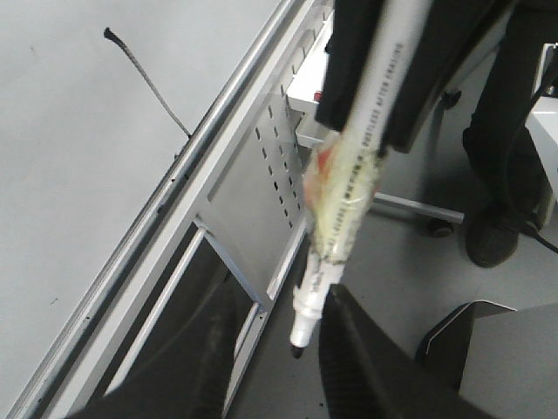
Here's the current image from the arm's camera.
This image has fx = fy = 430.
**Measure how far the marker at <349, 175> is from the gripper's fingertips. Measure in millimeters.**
50

